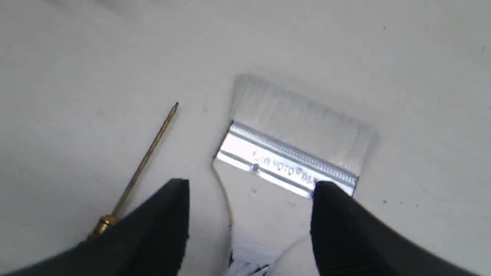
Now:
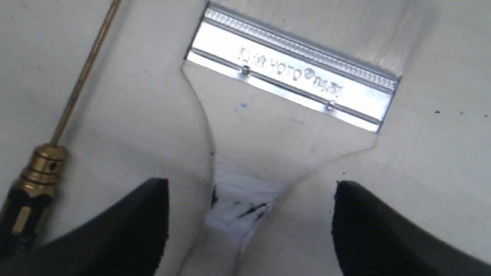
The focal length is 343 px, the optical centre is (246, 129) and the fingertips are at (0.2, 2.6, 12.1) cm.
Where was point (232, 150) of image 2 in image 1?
[245, 223]
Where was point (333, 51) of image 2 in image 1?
[314, 157]
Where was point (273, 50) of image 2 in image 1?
[275, 154]
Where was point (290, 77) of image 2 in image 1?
[286, 172]
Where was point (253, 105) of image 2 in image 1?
[261, 191]
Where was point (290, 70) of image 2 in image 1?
[286, 168]
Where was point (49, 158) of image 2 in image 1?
[109, 224]
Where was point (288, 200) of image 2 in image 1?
[283, 264]
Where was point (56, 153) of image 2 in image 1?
[115, 221]
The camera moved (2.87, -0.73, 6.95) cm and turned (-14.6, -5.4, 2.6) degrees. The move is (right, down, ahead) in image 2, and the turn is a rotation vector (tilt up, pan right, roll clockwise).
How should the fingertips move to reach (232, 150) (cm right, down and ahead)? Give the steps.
In image 1: (245, 223)
Lens distortion: small
With the camera's turn undone = (245, 223) rotated by (14.6, 5.4, -2.6) degrees = (279, 133)
Disparity in x = 279 - 232 = 47 px
Pixels from centre = 279 - 246 = 33 px
Depth = (focal length * move right - pixels from centre * move ahead) / disparity = (343 * 2.87 - 33 * 6.95) / 47 = (984.41 - 229.35) / 47 = 755.06 / 47 = 16.1 cm
Right of the camera = (x - centre x) * depth / focal length = (232 - 246) * 16.1 / 343 = -0.7 cm
Down from the camera = (y - centre y) * depth / focal length = (150 - 129) * 16.1 / 343 = 1.0 cm
Offset = (right, down, depth) - fingertips = (-0.7, 1.0, 16.1) - (0.2, 2.6, 12.1) = (-0.9, -1.6, 4.0) cm
Between the fingers? no
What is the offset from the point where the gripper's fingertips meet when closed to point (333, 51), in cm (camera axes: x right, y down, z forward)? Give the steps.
In image 1: (314, 157)
Lens distortion: small
With the camera's turn undone = (314, 157) rotated by (14.6, 5.4, -2.6) degrees = (349, 64)
Disparity in x = 349 - 333 = 16 px
Pixels from centre = 349 - 246 = 103 px
Depth = (focal length * move right - pixels from centre * move ahead) / disparity = (343 * 2.87 - 103 * 6.95) / 16 = (984.41 - 715.85) / 16 = 268.56 / 16 = 16.8 cm
Right of the camera = (x - centre x) * depth / focal length = (333 - 246) * 16.8 / 343 = 4.3 cm
Down from the camera = (y - centre y) * depth / focal length = (51 - 129) * 16.8 / 343 = -3.8 cm
Offset = (right, down, depth) - fingertips = (4.3, -3.8, 16.8) - (0.2, 2.6, 12.1) = (4.1, -6.4, 4.7) cm
Between the fingers? no
